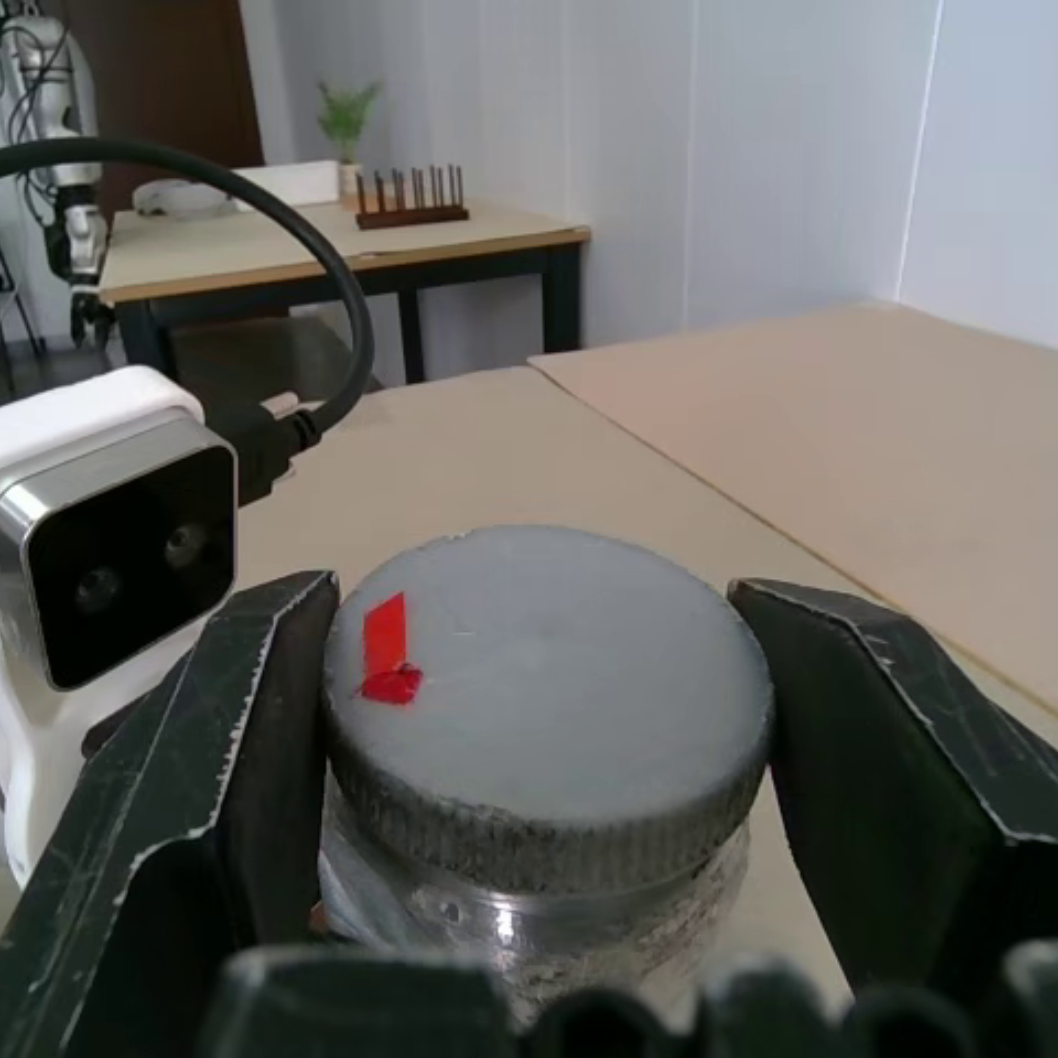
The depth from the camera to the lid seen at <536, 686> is 8.5 centimeters.
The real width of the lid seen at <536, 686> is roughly 4.2 centimeters.
